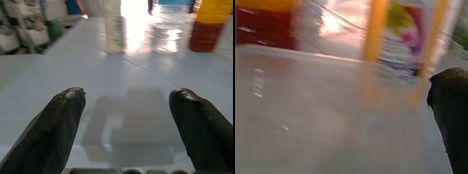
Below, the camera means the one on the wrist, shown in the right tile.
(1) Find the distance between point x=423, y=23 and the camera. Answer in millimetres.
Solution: 240 millimetres.
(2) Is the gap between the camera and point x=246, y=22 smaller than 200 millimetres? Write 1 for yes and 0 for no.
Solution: 0
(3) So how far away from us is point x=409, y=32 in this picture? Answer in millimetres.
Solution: 247 millimetres.
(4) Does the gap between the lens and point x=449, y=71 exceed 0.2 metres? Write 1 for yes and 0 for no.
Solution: 0
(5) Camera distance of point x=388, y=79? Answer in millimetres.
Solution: 272 millimetres.
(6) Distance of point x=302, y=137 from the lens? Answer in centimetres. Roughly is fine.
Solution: 22 centimetres.
